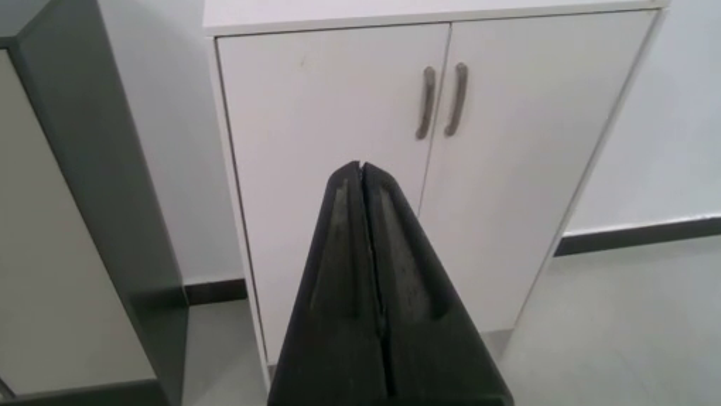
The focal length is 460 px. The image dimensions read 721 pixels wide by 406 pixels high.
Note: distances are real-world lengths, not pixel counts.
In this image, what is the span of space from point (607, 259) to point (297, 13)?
109.3cm

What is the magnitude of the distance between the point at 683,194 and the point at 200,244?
1.187 meters

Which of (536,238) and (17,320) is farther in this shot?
(536,238)

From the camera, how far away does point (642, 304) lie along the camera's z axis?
1.152m

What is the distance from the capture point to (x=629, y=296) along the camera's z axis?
1.165 m

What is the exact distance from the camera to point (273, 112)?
0.509 metres

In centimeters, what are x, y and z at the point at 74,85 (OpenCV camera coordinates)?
(-34.2, -14.0, 52.2)

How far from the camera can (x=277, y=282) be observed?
69.6 cm

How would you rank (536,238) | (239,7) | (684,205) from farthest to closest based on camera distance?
(684,205) > (536,238) > (239,7)

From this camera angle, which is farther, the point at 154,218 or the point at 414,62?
the point at 154,218

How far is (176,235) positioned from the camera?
92.3 centimetres

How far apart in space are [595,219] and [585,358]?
0.363 metres

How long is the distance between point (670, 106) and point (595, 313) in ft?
1.583

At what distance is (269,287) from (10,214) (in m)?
0.351

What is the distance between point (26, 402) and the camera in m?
0.824

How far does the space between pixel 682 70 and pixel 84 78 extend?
3.447 feet

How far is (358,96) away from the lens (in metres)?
0.522

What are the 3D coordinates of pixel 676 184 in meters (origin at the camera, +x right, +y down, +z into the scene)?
(0.772, -0.046, 1.190)

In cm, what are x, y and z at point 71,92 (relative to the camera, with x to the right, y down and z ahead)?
(-34.1, -13.0, 51.6)

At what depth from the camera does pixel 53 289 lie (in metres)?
0.597

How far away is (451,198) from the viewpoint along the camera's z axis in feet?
2.172

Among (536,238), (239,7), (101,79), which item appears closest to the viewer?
(239,7)
